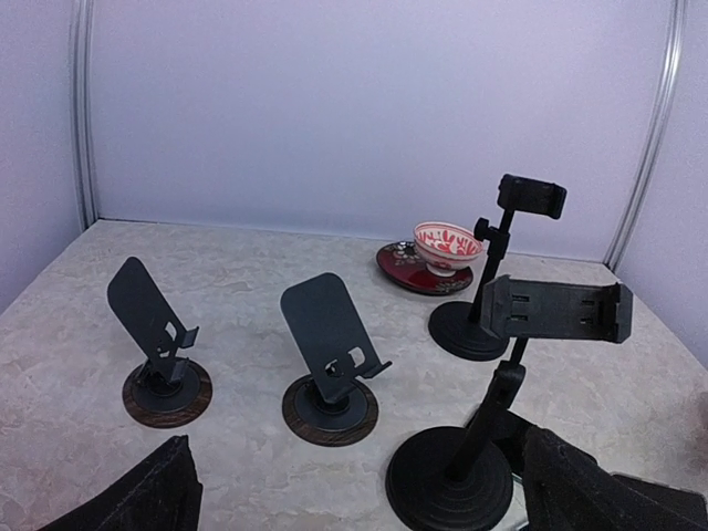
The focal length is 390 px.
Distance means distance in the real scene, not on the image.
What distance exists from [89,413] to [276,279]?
321 millimetres

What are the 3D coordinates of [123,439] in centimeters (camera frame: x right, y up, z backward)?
(-21.0, -15.8, -28.8)

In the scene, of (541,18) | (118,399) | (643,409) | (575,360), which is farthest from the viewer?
(541,18)

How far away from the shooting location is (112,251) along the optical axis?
56.2 cm

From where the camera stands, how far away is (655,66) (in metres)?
0.60

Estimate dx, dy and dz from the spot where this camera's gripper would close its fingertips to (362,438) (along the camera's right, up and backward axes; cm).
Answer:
(0.5, -10.8, -24.2)

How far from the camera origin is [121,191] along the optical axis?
2.200 feet

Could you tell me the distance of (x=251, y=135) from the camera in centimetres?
64.8

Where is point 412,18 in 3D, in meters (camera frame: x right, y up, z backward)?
(0.096, 0.420, -0.566)

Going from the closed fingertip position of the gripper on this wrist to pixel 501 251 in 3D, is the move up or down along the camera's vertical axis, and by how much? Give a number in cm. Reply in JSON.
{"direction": "up", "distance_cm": 6.8}

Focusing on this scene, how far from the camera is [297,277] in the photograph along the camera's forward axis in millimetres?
574

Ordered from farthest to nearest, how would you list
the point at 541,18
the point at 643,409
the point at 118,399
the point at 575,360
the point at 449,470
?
the point at 541,18
the point at 575,360
the point at 643,409
the point at 118,399
the point at 449,470

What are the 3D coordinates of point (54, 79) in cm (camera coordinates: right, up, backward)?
(-51.9, 32.3, -47.9)

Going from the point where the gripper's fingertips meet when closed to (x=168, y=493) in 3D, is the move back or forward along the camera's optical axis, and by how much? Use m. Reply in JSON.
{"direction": "back", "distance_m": 0.018}

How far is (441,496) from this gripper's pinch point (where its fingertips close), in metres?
0.23

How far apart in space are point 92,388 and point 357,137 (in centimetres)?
56.3

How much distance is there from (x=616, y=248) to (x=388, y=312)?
67.2cm

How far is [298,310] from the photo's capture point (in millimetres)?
310

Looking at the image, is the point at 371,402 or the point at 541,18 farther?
the point at 541,18

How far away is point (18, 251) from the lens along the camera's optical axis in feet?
1.50

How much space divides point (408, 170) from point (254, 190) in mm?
286

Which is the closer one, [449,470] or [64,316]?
[449,470]

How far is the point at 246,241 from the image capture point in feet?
2.15

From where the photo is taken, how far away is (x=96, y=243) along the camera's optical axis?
1.898 ft

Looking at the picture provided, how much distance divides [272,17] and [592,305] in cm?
63.2

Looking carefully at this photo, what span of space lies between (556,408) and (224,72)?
702mm
